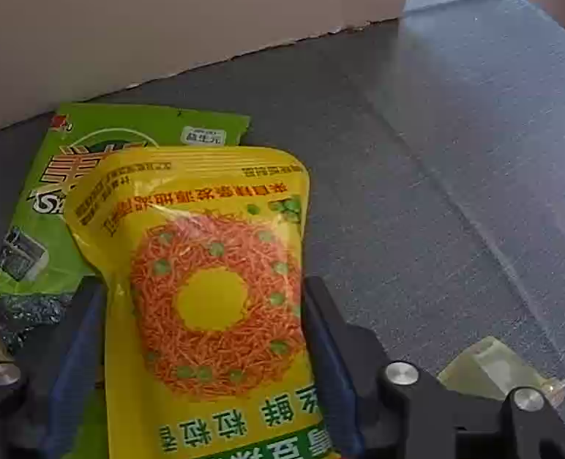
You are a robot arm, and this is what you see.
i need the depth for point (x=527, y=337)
~152 mm
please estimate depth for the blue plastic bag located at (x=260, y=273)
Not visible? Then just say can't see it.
can't see it
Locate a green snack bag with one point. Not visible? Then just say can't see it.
(x=59, y=191)
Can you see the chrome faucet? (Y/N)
N
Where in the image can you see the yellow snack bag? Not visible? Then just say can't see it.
(x=213, y=323)
